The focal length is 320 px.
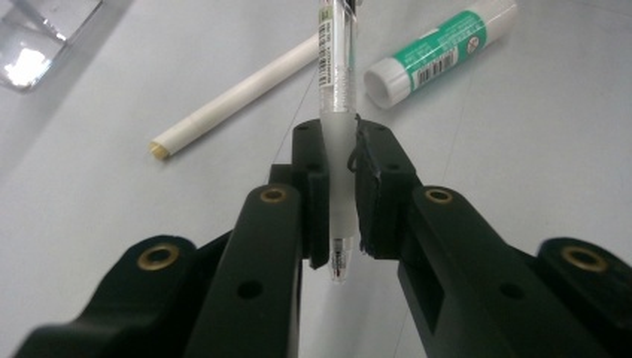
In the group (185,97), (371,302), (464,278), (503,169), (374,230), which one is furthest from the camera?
(185,97)

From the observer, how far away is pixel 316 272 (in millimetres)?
164

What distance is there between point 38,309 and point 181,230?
0.079 m

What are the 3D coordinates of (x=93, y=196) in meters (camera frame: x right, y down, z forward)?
(-0.126, 0.010, 0.182)

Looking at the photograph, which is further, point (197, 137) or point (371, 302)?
point (197, 137)

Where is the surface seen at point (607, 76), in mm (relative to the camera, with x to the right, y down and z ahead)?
(177, -62, 196)

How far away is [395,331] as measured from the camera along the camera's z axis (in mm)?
154

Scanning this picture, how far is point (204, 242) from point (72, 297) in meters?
0.072

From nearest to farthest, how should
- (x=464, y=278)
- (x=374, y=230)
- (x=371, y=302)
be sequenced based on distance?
1. (x=464, y=278)
2. (x=374, y=230)
3. (x=371, y=302)

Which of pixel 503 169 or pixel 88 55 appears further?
pixel 88 55

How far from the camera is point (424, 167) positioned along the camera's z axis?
0.181m

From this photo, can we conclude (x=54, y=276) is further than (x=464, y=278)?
Yes

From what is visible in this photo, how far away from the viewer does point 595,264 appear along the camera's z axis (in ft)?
0.203

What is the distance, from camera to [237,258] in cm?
6.0

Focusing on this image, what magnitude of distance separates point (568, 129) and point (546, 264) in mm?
164

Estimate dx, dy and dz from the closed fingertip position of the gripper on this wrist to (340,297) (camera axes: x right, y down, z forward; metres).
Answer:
(0.007, 0.063, 0.052)

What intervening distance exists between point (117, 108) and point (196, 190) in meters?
0.078

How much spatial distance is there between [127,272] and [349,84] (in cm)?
7.2

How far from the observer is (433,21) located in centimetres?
21.4

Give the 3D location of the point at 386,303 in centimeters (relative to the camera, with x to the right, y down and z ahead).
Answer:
(3.5, 6.1, 15.8)

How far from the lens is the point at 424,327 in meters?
0.074

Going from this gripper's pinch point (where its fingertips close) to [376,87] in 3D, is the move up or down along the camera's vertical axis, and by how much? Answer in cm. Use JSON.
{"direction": "up", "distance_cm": 4.8}

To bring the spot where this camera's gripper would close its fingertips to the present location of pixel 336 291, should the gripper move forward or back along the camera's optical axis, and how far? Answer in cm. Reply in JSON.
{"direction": "forward", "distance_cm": 5.3}

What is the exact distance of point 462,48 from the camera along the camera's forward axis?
0.182 m

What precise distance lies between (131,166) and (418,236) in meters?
0.173

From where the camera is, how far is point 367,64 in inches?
8.05

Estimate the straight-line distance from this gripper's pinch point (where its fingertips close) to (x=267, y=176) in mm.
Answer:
81
